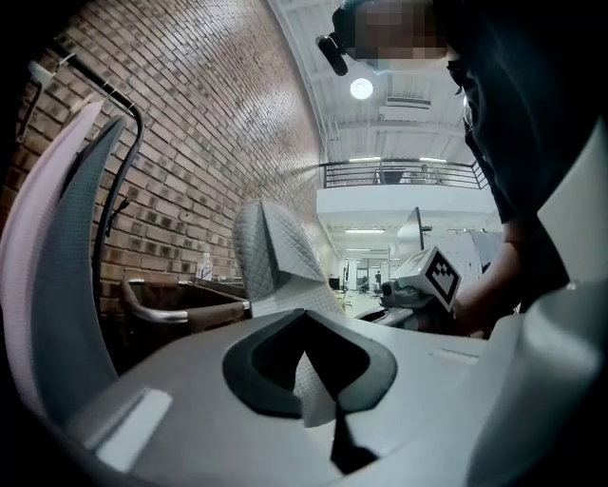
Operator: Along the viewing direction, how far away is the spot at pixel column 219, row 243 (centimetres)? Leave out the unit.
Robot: 78.2
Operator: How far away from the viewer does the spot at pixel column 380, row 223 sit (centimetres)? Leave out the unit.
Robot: 345.4
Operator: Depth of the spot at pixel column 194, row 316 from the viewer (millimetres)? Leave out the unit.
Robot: 217
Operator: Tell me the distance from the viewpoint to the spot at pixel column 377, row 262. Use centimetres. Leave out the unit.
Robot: 511.3
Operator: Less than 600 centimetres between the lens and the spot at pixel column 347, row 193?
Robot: yep
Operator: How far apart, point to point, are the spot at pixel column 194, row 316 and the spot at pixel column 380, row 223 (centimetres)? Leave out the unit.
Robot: 396.1
